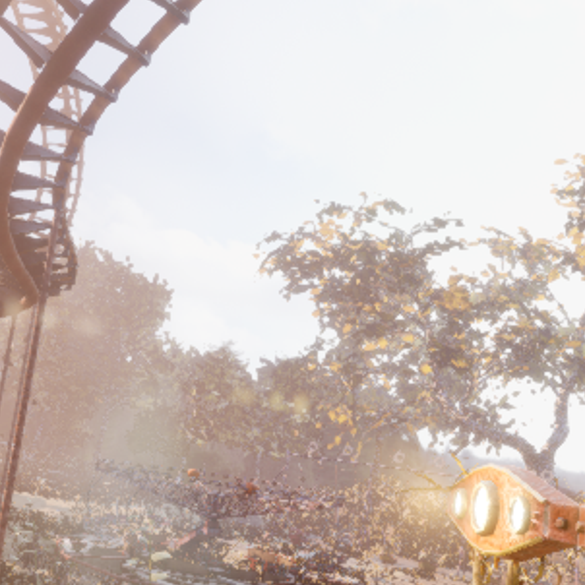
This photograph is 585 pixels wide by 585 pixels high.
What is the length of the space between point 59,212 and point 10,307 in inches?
276

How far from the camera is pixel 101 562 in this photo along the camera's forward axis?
23.4 meters

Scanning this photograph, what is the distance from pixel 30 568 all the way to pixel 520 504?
22.3 meters

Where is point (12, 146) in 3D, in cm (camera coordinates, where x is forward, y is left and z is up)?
(987, 464, 238)

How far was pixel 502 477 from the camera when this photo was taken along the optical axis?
4.70 meters

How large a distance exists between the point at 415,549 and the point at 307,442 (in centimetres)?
3534

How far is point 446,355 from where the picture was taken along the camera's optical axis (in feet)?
157

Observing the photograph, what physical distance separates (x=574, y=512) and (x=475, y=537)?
48.8 inches

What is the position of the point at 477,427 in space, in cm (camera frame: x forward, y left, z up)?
(5214, -1421, -1116)

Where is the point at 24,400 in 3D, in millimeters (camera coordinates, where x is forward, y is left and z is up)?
(11585, 5428, -2183)

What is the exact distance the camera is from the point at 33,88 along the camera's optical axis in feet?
30.5

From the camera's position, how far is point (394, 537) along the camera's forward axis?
45.8 m

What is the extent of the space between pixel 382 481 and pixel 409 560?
52.0 feet

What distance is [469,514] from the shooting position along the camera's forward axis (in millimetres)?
4987

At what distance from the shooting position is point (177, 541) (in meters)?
26.7

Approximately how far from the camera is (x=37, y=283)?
15.6m

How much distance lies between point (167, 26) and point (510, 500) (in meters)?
8.53

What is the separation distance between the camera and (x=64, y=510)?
34216mm
